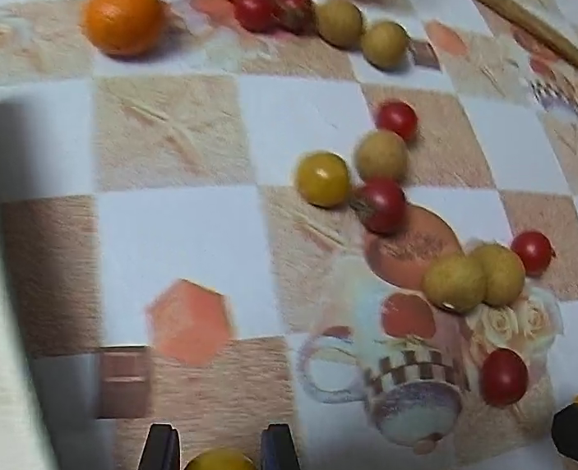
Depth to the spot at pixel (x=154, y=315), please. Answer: 17.6 centimetres
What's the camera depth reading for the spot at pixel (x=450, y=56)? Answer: 29.7 centimetres
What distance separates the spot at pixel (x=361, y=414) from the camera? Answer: 18.2 centimetres
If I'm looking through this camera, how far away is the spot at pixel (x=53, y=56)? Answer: 21.5 centimetres
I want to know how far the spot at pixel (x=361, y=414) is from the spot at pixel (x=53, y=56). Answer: 21.1 centimetres
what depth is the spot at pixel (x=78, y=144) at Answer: 19.7 centimetres
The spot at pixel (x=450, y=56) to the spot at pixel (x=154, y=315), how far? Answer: 24.1 centimetres
